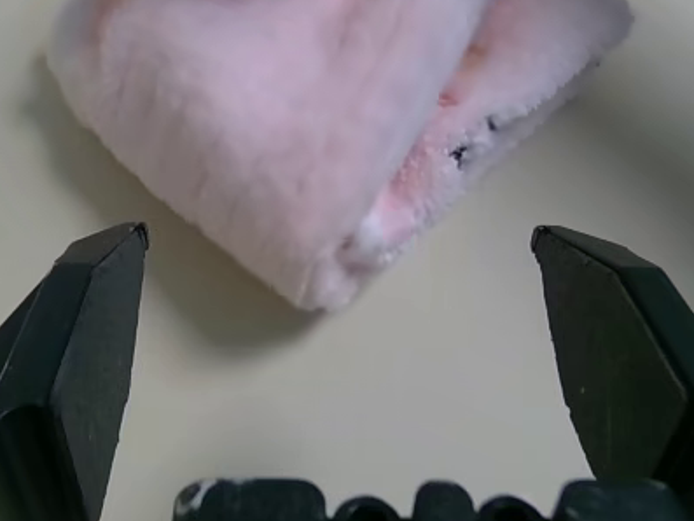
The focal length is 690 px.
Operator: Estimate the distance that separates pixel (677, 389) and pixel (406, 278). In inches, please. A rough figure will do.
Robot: approx. 5 inches
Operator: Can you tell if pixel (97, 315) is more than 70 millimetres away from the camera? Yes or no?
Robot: yes
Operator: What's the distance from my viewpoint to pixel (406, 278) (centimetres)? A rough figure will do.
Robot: approx. 21 centimetres
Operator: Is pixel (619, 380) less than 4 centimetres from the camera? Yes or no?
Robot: no
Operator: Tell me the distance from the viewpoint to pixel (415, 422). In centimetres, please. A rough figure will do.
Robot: approx. 20 centimetres
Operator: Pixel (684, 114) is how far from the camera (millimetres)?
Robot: approx. 246 millimetres
